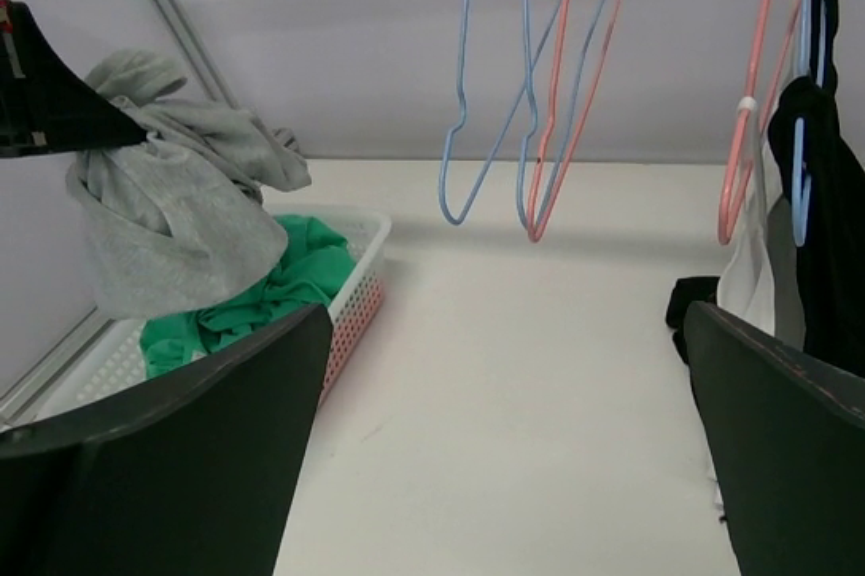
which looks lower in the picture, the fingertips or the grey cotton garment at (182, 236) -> the fingertips
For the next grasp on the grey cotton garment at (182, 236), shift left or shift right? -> left
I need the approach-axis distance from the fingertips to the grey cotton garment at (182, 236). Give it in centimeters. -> 22.7 cm
